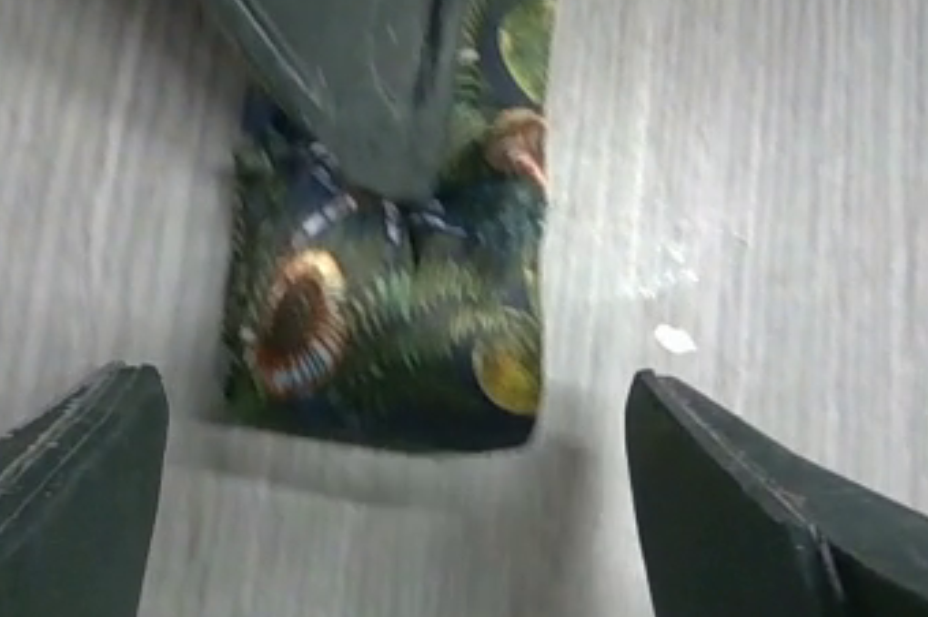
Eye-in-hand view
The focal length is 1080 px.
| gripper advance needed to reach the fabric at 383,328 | 1 cm |
